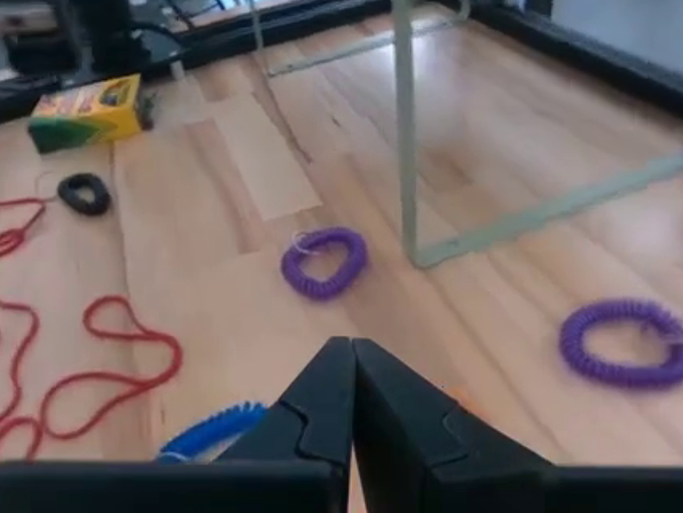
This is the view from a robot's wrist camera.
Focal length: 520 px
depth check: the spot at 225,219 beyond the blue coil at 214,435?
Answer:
yes
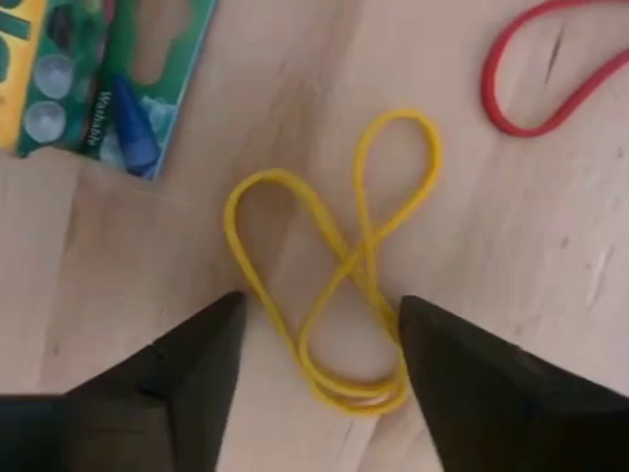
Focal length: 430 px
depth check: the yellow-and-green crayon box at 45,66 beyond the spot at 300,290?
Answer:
no
